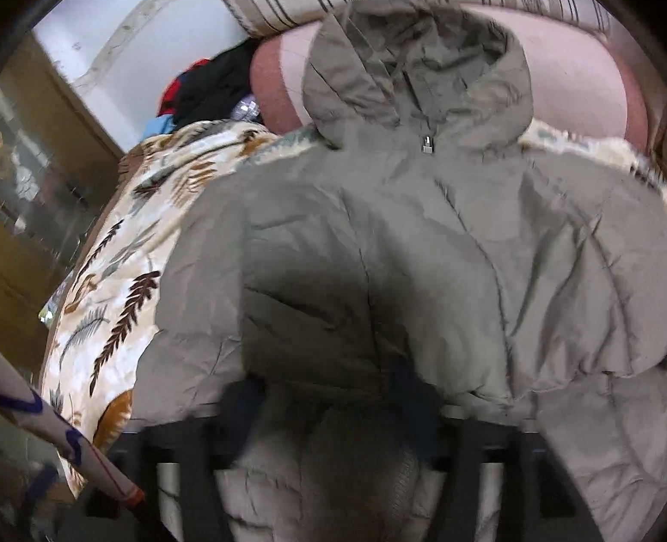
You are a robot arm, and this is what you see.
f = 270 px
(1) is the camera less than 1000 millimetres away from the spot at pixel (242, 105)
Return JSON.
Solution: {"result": true}
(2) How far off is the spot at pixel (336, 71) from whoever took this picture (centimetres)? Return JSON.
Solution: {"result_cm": 24}
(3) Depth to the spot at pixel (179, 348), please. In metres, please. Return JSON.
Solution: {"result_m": 0.19}
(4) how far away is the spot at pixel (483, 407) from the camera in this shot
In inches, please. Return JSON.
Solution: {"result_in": 5}
